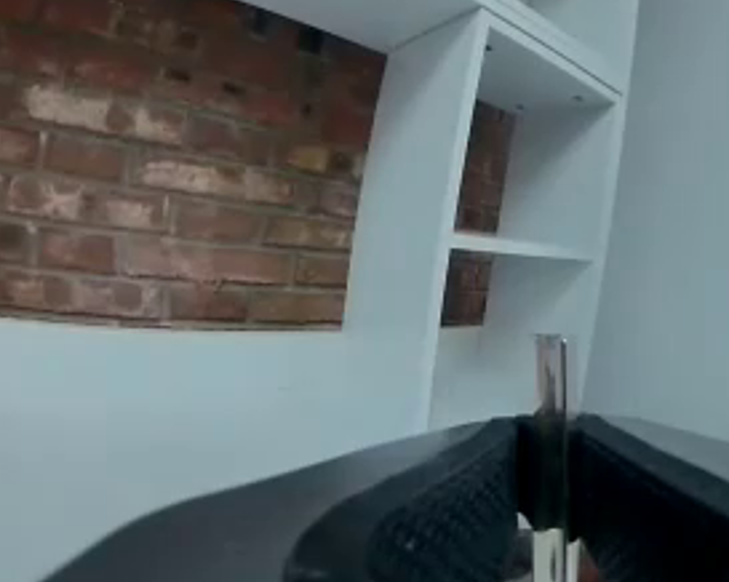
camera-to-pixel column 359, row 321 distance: 57.7cm
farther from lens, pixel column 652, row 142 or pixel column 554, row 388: Pixel column 652, row 142
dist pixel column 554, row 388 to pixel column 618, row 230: 88.4cm
